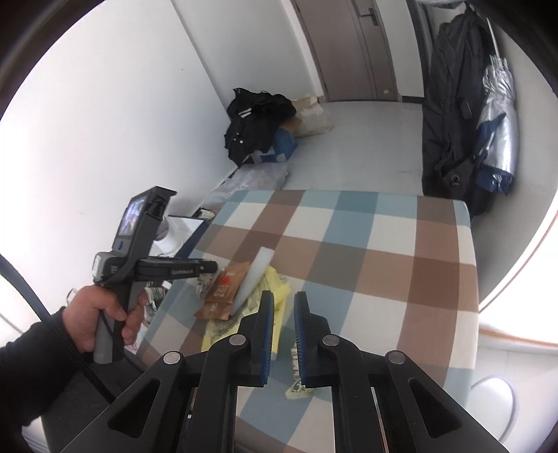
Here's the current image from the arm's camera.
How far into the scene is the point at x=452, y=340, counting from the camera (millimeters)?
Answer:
The point at x=452, y=340 sits about 152 mm away.
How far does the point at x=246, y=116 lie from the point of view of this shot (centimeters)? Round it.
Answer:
107 cm.
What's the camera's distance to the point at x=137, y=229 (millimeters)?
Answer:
Approximately 183 mm.
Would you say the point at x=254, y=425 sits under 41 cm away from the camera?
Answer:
yes
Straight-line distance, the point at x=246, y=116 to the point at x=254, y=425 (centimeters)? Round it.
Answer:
130 cm or so.
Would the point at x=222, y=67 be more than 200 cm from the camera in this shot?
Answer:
no
